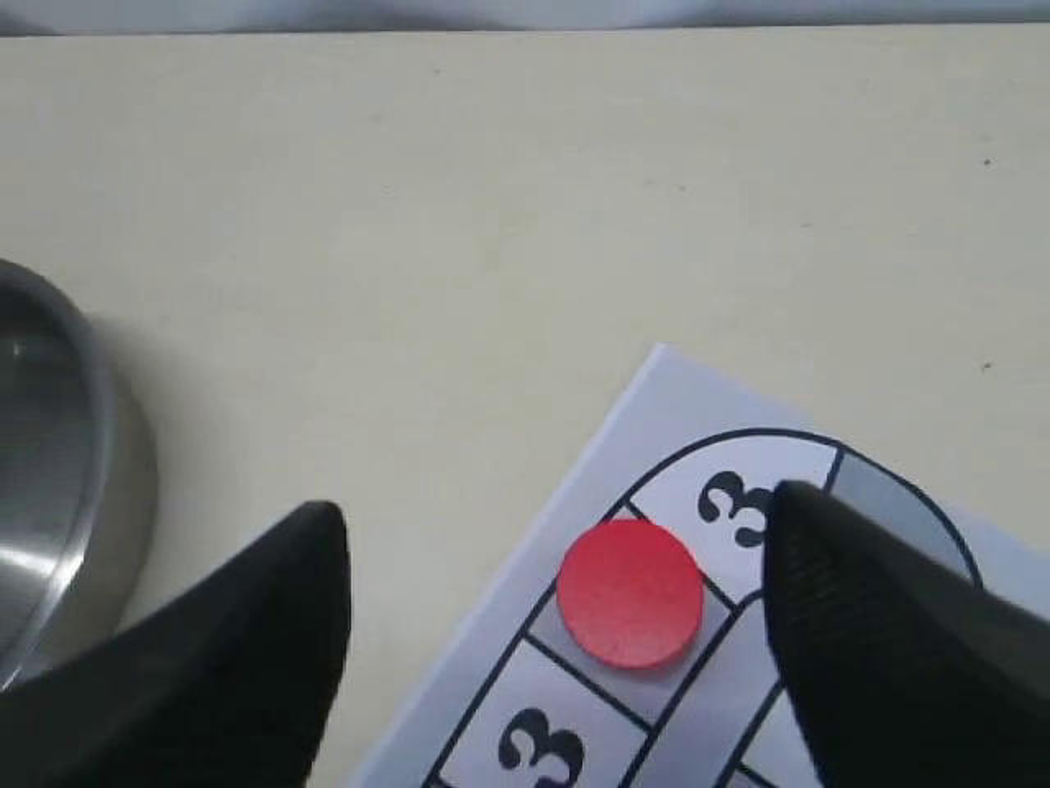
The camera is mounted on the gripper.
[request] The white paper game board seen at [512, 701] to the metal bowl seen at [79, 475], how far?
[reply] The distance is about 17.3 cm.
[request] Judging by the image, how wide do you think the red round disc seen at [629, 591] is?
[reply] Around 3.3 cm across.
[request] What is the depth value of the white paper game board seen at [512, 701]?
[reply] Depth: 23.3 cm.
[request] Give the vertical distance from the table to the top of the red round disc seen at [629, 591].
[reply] It reaches 5.4 cm.
